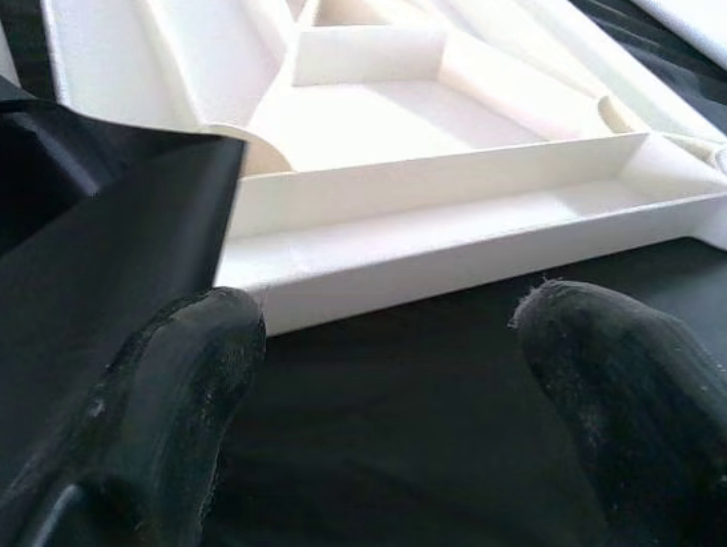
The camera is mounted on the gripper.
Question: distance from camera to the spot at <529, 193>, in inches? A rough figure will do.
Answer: ~12 in.

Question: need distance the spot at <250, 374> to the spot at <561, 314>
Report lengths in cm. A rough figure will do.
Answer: ~5 cm.

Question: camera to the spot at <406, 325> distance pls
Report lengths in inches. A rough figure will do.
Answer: ~9 in.

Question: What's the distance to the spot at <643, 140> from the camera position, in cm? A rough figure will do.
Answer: ~33 cm.

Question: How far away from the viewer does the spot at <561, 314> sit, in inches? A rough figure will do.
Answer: ~3 in.

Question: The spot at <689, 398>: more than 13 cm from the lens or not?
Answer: Nope.

